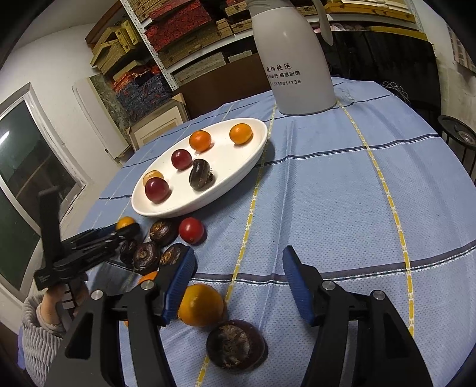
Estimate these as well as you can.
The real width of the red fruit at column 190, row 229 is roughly 1.1 inches.
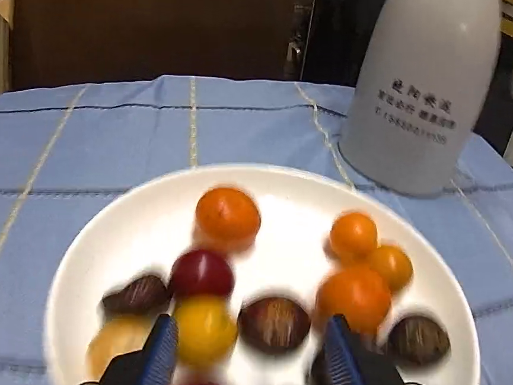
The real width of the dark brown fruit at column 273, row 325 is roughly 1.5 inches.
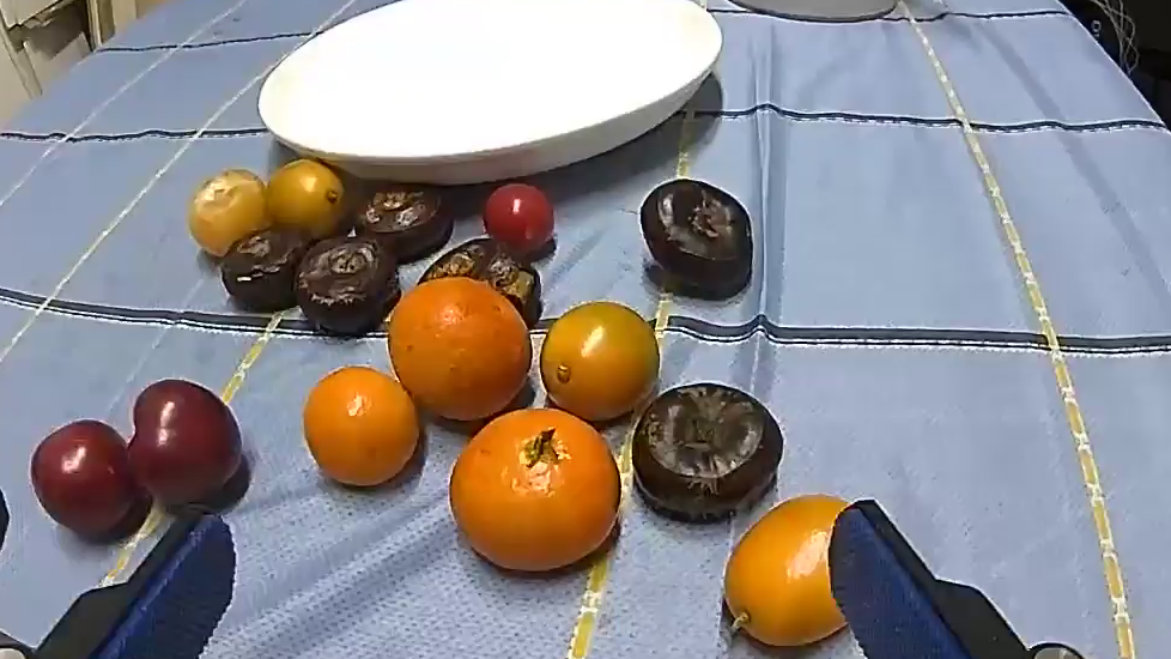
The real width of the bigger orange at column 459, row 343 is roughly 1.7 inches.
